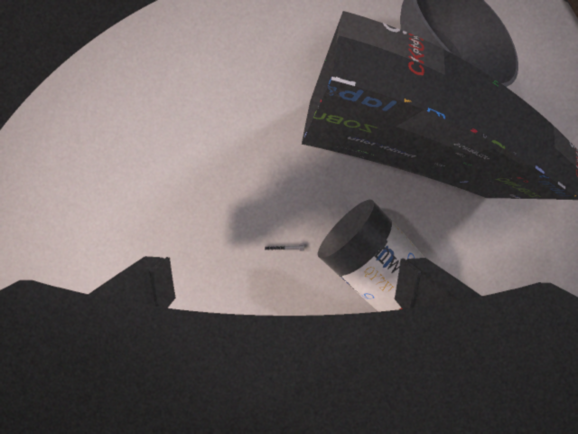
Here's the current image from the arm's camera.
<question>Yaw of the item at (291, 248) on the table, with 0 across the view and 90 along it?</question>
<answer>About 1 degree.</answer>
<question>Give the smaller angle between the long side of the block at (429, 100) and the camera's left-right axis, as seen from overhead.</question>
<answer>About 11 degrees.</answer>
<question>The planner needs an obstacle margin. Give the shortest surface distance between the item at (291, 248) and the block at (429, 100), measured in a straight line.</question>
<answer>About 0.062 m.</answer>
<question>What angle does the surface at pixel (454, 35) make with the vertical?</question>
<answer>About 40 degrees.</answer>
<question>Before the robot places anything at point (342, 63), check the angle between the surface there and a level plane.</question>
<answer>About 0 degrees.</answer>
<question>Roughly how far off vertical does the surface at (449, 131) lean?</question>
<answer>About 0 degrees.</answer>
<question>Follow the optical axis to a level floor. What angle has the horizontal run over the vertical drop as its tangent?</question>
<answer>About 5 degrees.</answer>
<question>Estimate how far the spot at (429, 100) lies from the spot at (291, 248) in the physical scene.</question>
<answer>About 0.115 m.</answer>
